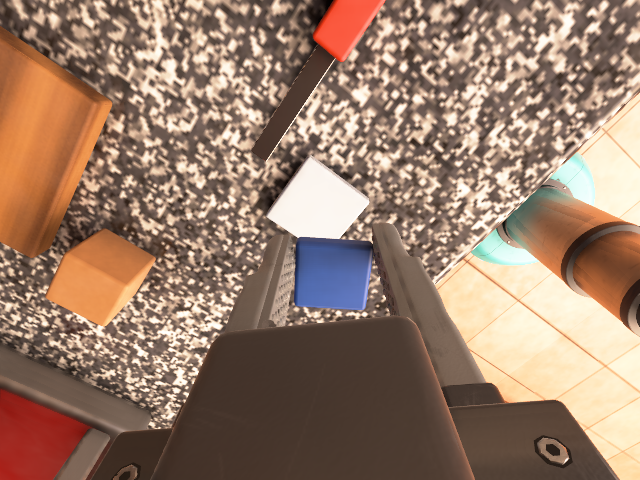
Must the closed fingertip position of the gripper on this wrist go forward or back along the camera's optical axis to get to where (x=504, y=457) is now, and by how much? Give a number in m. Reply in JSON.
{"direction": "back", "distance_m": 0.119}

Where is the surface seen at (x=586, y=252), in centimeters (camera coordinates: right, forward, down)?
(48.9, 61.2, 2.3)

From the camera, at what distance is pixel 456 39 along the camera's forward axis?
224 mm

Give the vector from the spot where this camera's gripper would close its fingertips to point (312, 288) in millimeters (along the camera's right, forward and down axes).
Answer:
(-10, 1, 23)

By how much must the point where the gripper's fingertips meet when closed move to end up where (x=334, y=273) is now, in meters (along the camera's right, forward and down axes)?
(0.001, -0.003, 0.015)

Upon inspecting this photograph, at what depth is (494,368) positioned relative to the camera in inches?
64.07

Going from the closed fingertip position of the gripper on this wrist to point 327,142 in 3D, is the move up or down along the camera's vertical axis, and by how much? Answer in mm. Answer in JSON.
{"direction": "up", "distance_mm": 76}

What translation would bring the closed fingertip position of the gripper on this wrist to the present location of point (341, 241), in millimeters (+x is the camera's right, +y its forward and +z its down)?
(4, -6, -1)

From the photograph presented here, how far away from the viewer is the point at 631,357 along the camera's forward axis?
158.3 cm

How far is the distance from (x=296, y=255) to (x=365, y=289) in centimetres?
3.9

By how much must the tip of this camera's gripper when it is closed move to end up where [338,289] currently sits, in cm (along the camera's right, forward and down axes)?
(0.3, 0.1, 2.3)

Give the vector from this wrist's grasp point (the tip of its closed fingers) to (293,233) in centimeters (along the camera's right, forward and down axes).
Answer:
(-2.8, 10.5, -0.7)

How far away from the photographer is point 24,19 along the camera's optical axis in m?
0.223

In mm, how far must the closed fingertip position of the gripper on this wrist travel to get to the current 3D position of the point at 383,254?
40

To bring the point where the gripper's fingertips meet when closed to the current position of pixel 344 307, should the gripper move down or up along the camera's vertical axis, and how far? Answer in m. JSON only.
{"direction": "down", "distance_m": 0.033}

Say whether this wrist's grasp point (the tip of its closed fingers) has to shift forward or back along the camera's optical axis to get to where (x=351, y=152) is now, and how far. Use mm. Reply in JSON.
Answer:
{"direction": "forward", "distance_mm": 88}

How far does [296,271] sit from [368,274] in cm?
3.6

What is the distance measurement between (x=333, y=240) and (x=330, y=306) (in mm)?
36

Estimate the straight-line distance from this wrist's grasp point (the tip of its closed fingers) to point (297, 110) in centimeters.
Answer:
12.2

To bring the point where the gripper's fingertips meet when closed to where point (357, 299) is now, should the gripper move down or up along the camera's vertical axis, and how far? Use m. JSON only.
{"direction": "down", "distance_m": 0.029}
